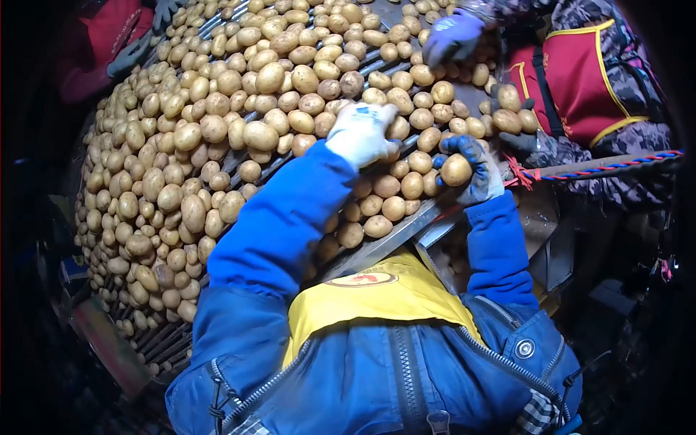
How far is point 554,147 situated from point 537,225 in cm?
31.6

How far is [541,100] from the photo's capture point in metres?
0.316

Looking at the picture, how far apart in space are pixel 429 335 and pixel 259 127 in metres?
0.384

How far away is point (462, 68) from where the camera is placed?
402mm

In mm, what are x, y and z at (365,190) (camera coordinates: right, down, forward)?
(26, -51, 408)

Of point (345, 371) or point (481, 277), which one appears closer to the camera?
point (345, 371)

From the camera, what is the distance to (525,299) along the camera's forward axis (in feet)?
0.825

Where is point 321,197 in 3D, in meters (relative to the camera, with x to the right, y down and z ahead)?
(-0.035, -0.025, 0.266)

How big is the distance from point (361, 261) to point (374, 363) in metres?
0.283

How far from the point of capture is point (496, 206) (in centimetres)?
28.1

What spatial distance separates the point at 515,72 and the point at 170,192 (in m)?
0.817

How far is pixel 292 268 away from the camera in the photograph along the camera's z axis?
25.4 cm

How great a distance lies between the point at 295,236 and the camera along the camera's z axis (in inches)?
9.83

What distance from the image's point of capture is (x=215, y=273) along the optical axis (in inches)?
9.07

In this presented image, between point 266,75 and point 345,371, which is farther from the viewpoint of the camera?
point 266,75

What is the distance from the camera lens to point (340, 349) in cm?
14.2

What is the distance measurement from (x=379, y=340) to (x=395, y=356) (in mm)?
17

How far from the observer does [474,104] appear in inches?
17.20

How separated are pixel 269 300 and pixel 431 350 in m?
0.181

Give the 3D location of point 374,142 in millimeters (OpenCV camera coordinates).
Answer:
(33, -106, 302)
